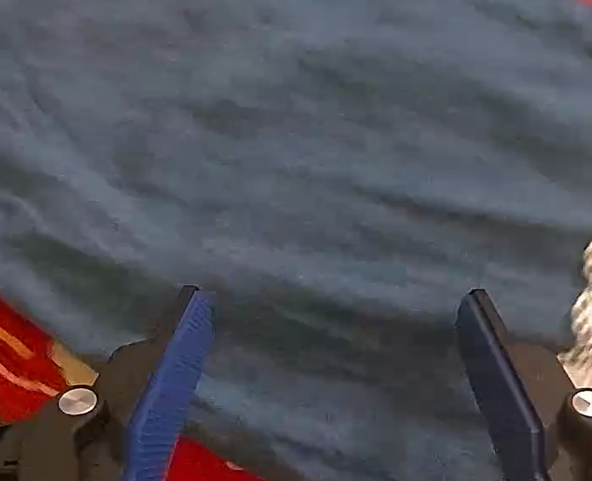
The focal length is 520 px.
### For this image, is the spot at column 358, row 254 less than 0.2 meters away from the camera? (yes/no)
yes

### Give me the range from the camera to the spot at column 406, row 258. Measure in m. Round it. Number only.
0.15

### I need to know if the spot at column 94, row 52 is closer than 0.09 meters to the camera. (yes/no)
no

### Give me the range from the camera to the spot at column 570, row 37. Measure in m. Round it. Number only.
0.17

### depth of the spot at column 19, row 51
Measure in m. Round it. Number only.
0.23

### What's the as-the-crow-flies distance from the spot at column 44, row 118 to the spot at column 570, row 37, in m? Round it. Number only.
0.22

### Please compute the straight-line distance between the spot at column 94, row 52 and the spot at column 406, row 258. Measure in m. Round it. Number only.
0.17

